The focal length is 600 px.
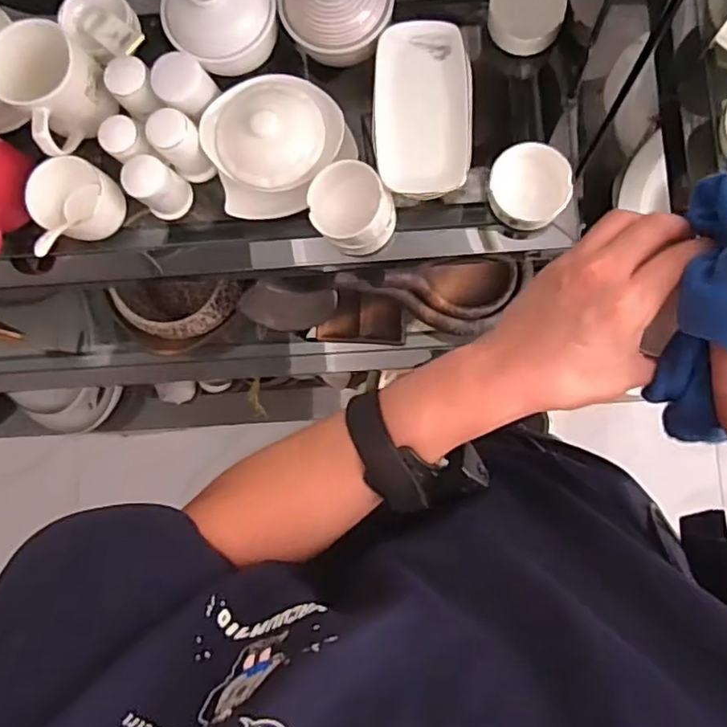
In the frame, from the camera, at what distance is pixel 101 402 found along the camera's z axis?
4.845 ft

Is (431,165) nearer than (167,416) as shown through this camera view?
Yes

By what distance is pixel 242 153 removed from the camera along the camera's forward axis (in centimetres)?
55.1

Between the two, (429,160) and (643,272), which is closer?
(643,272)

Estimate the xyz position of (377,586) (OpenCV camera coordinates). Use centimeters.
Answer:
(0.8, 11.2, 32.1)

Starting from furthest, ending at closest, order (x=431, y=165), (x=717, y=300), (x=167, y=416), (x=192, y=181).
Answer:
(x=167, y=416)
(x=192, y=181)
(x=431, y=165)
(x=717, y=300)

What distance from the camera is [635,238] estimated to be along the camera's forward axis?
0.34m

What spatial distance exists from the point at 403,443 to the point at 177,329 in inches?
23.70

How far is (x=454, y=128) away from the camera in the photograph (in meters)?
0.52

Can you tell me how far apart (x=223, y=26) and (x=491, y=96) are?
399 millimetres

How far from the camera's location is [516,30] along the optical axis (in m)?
0.56

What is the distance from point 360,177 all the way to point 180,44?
20.8 cm

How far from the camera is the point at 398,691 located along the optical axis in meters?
0.24

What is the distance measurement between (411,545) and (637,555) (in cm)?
13.2

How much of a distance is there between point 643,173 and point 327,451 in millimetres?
585

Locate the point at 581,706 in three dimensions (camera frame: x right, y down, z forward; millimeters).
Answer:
(86, 133, 244)

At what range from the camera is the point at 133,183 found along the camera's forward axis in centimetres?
56.6

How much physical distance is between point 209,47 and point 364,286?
0.32 metres

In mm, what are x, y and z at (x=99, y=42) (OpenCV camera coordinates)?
(-257, -315, 582)

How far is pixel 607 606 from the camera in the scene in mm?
309

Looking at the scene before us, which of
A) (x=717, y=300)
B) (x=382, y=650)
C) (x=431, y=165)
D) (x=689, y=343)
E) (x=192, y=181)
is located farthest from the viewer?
(x=192, y=181)

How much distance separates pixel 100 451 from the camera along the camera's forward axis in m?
1.68

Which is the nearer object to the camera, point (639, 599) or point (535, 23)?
point (639, 599)
